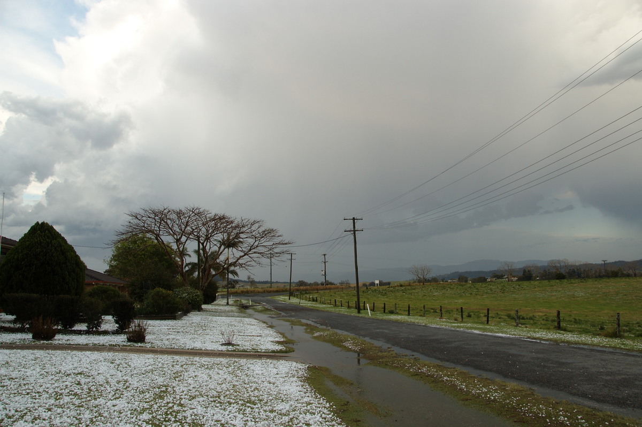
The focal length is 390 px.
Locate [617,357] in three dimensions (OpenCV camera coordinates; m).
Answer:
(10.13, 4.91, 13.23)

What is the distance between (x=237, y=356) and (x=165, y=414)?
6.46 meters

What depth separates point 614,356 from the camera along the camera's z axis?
44.1ft

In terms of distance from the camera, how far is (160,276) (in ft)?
107

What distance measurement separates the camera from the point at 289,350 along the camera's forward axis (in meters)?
15.4

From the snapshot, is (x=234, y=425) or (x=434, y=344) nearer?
(x=234, y=425)

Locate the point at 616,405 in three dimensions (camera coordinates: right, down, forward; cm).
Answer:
(603, 392, 789)

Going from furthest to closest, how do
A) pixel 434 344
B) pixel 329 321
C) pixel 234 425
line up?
pixel 329 321
pixel 434 344
pixel 234 425

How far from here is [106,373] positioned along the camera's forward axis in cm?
901

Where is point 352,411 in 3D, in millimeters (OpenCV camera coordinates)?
(633, 4010, 7824)

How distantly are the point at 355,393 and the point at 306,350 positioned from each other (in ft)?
22.9

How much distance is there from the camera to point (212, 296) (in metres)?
51.7

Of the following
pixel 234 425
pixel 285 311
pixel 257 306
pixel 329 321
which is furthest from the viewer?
pixel 257 306

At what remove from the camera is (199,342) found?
15.5m

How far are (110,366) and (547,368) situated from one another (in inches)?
477

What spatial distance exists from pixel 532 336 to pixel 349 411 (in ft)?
49.6

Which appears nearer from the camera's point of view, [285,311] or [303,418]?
[303,418]

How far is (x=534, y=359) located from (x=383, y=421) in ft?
26.6

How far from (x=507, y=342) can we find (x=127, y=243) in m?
54.3

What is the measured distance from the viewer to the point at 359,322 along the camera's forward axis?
2886 cm

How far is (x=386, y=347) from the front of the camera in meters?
16.4

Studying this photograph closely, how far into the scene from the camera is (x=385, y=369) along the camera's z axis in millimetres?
12156

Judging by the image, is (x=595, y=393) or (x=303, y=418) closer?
(x=303, y=418)
